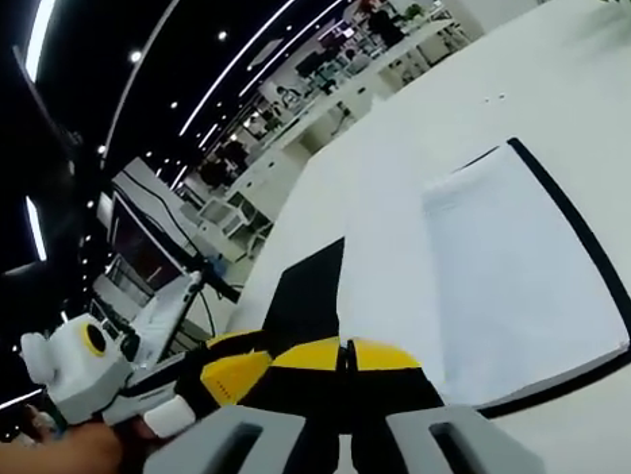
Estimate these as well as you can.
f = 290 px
Estimate how far from the lens the point at (420, 185) is. Report lengths in millimeters.
417
distance from camera to the sheet at pixel (385, 250)? Report lengths in millimeters.
364
Is the point at (158, 296) less than 2000 mm out from the lens? True or false?
True.
Please tell me whether the point at (376, 176) or the point at (568, 95) is farther from the camera.
point at (376, 176)
For this image, determine the depth of the point at (131, 397). Report lengths in millimeters.
150
Give the depth of the point at (499, 422) relative to the camera. Report lengths in millimeters.
136
